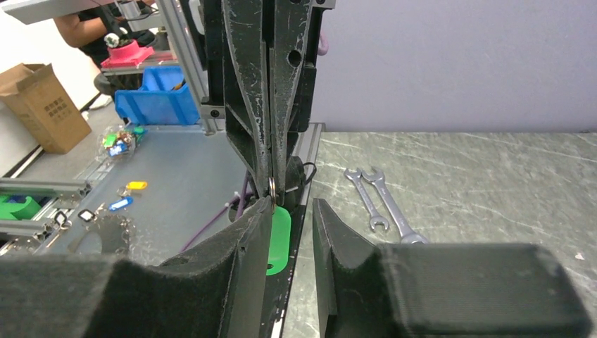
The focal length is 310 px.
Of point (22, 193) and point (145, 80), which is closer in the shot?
point (22, 193)

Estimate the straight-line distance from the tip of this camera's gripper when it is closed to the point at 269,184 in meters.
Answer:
0.019

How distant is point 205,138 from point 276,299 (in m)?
0.494

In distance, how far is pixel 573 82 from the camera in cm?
62.9

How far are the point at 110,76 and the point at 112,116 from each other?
1.641 metres

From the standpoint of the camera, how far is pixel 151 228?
592 millimetres

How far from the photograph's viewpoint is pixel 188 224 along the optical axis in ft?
1.932

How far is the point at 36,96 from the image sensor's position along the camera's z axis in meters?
2.066

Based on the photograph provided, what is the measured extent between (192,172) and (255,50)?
1.937ft

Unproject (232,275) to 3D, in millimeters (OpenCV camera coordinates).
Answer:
(-17, 25, 71)

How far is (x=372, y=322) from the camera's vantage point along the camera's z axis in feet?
0.129

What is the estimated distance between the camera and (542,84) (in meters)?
0.640

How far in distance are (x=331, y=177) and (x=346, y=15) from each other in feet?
1.076

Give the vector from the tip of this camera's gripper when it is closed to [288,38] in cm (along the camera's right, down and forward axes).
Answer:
(-0.3, -9.1, 2.0)

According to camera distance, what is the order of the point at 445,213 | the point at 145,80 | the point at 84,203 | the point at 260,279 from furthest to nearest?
the point at 145,80, the point at 84,203, the point at 445,213, the point at 260,279

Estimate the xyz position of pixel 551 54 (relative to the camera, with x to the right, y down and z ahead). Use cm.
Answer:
(49.0, -22.4, 59.8)

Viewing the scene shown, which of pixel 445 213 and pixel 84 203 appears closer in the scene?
pixel 445 213

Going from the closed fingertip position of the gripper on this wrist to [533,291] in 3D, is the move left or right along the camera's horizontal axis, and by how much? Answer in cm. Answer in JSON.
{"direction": "right", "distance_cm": 2.9}

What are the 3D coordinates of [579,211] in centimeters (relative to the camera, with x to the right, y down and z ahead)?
(47.2, 7.5, 51.8)

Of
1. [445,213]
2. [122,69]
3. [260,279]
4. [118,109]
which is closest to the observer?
[260,279]

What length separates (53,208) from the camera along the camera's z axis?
66.9 centimetres

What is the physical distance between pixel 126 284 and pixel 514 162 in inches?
29.17

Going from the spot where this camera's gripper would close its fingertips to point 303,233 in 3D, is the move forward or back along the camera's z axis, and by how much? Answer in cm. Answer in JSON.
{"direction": "forward", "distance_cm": 39.9}

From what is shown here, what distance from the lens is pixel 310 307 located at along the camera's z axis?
0.447 m

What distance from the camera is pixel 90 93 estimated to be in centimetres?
275.7

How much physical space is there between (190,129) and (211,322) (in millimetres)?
849

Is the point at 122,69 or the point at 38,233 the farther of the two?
the point at 122,69
